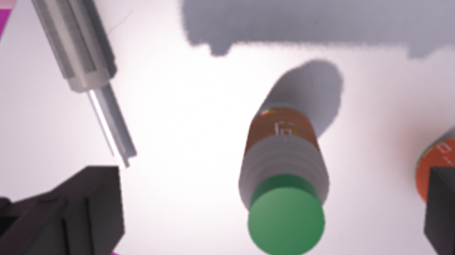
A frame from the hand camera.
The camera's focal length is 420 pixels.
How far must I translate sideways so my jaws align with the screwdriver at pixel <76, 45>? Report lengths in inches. Left 4.4in.
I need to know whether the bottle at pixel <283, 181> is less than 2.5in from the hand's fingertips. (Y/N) Y.
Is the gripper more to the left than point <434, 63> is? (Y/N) Y.
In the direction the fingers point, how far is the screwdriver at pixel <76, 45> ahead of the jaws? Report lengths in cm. 11.3cm.
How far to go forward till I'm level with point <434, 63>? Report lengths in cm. 13.8cm.
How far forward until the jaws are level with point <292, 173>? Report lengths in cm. 3.7cm.
